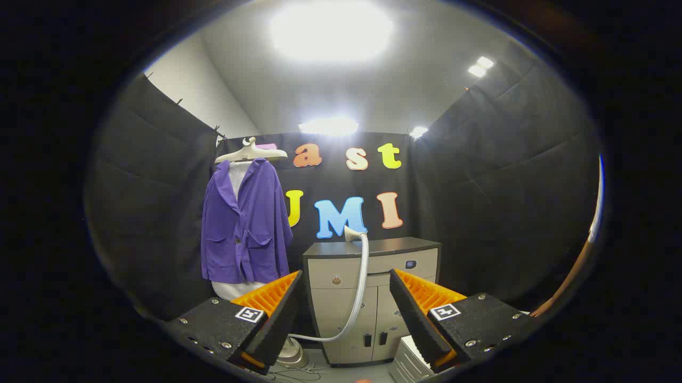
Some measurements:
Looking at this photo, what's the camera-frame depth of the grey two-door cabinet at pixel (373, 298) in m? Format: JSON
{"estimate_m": 0.58}
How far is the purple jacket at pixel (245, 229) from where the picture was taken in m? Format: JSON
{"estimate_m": 0.57}
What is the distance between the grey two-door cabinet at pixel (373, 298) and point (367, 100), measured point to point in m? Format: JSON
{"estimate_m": 2.82}
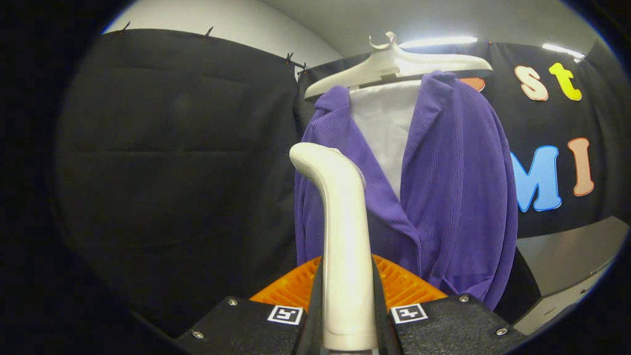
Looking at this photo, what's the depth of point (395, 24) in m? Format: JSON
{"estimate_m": 1.60}
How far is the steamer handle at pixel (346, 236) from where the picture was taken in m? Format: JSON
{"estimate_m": 0.12}
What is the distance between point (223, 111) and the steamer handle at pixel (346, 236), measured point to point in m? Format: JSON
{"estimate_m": 0.88}
